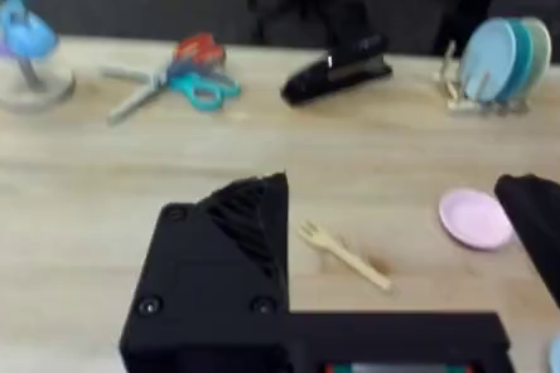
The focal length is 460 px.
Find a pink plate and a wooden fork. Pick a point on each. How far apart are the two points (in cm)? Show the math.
Pink plate: at (476, 219), depth ≈ 51.7 cm
Wooden fork: at (344, 253), depth ≈ 47.4 cm
Difference in the image plane ≈ 15.5 cm
Depth difference = 51.7 - 47.4 = 4.3 cm
Total distance = sqrt(difference in the image plane^2 + depth difference^2) = sqrt(15.5^2 + 4.3^2) = 16.1 cm
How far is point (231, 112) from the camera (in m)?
0.625
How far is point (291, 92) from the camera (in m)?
0.634
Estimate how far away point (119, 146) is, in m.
0.563
